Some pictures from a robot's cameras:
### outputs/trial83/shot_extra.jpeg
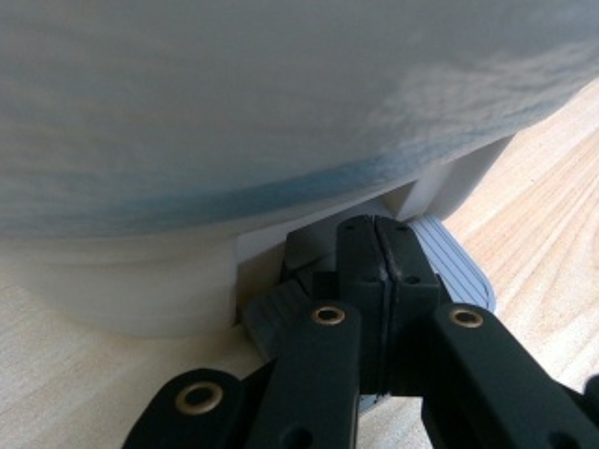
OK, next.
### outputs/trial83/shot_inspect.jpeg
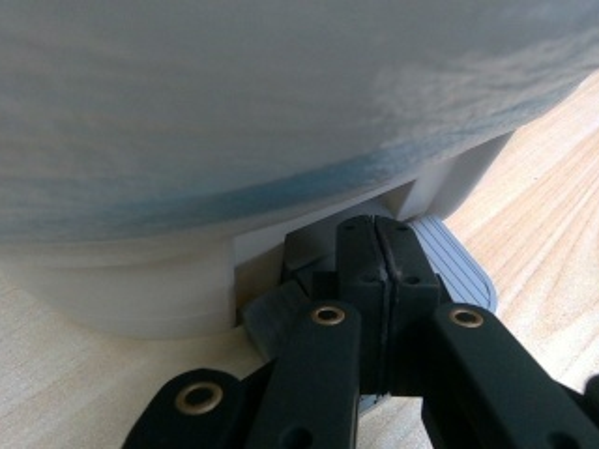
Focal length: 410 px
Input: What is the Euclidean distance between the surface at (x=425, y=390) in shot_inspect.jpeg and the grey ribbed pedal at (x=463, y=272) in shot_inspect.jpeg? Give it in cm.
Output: I get 4.1 centimetres.
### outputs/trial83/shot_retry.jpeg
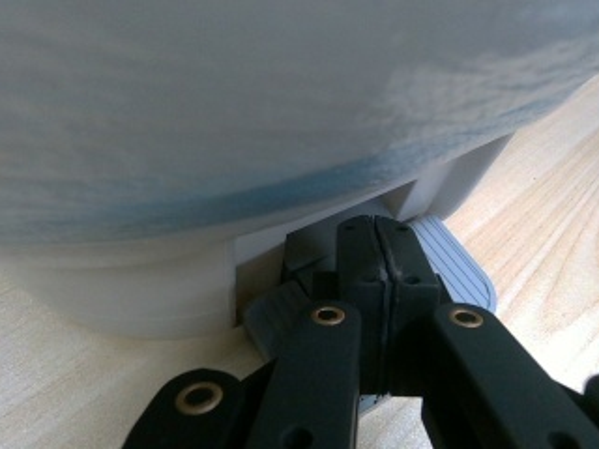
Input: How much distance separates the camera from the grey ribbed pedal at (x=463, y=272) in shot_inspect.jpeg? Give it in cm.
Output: Depth: 10.2 centimetres.
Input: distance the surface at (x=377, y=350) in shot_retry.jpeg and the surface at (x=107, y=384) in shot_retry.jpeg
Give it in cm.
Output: 7.0 centimetres or so.
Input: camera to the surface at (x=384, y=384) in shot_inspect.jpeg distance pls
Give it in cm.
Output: Maybe 7.7 centimetres.
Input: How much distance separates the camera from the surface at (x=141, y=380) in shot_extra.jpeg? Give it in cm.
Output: That's 10.5 centimetres.
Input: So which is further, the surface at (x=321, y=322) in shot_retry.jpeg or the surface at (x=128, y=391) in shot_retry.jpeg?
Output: The surface at (x=128, y=391) in shot_retry.jpeg is the more distant one.
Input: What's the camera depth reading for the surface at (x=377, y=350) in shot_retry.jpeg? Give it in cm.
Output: 7.7 centimetres from the camera.
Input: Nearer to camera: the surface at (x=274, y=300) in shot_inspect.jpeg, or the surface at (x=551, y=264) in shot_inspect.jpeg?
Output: That would be the surface at (x=274, y=300) in shot_inspect.jpeg.
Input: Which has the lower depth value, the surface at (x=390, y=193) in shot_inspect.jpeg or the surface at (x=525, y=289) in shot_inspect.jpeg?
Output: That would be the surface at (x=390, y=193) in shot_inspect.jpeg.
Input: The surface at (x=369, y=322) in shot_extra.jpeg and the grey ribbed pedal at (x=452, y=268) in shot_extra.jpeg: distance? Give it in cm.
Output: 3.6 centimetres
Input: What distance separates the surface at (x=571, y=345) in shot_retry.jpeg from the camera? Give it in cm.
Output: Close to 12.0 centimetres.
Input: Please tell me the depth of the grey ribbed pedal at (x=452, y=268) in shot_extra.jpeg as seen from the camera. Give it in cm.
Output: Its depth is about 10.1 centimetres.
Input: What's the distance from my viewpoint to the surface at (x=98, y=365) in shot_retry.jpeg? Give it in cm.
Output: About 10.7 centimetres from the camera.
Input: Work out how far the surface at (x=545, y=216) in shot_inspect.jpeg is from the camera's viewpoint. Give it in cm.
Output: 15.2 centimetres.
